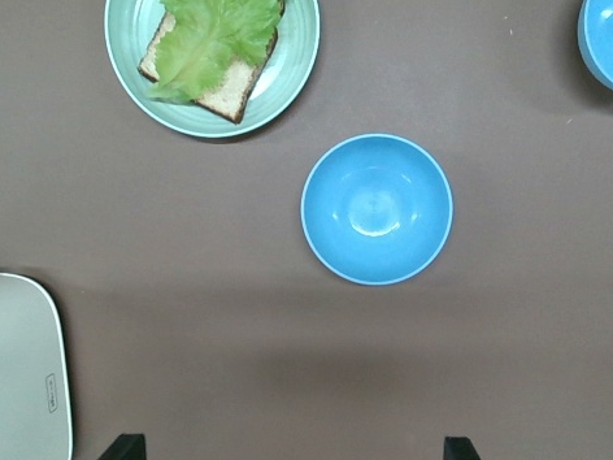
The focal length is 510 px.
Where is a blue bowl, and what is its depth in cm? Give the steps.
Pixel: (378, 194)
Opposite edges: (301, 209), (452, 209)
Size in pixels = 452 - 301 = 151 px
True size ≈ 13.6 cm
Distance from the camera = focal length × true size / size in pixels = 510 × 13.6 / 151 = 45.9 cm
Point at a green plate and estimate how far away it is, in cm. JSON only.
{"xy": [133, 5], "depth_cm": 47.2}
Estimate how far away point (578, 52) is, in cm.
47.6
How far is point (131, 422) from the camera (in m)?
0.54
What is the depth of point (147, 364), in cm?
53.3
